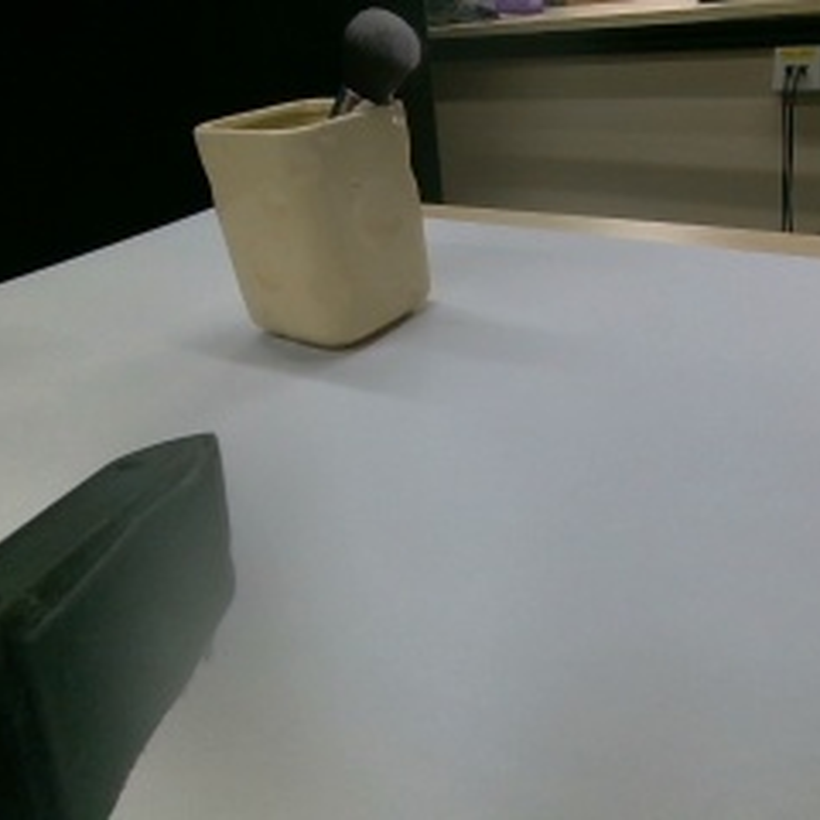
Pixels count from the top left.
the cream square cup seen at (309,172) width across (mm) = 99
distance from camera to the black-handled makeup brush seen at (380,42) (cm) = 33.5
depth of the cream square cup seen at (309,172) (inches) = 12.9
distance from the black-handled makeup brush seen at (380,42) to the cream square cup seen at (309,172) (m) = 0.068
